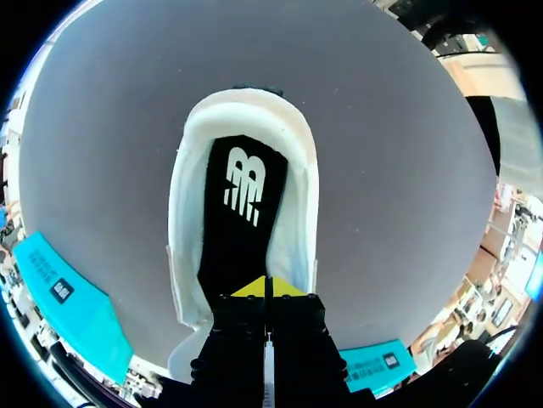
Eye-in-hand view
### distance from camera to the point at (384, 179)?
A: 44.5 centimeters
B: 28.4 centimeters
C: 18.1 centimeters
C: 18.1 centimeters

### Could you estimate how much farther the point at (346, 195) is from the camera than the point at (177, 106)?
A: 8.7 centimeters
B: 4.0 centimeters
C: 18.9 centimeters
B: 4.0 centimeters

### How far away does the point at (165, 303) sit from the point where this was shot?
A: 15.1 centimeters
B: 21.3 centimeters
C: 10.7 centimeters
B: 21.3 centimeters

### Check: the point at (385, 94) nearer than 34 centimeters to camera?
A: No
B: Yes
B: Yes

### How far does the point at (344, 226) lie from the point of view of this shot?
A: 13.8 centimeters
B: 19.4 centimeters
B: 19.4 centimeters

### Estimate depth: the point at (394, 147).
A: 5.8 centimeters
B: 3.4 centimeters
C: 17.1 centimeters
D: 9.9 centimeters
C: 17.1 centimeters

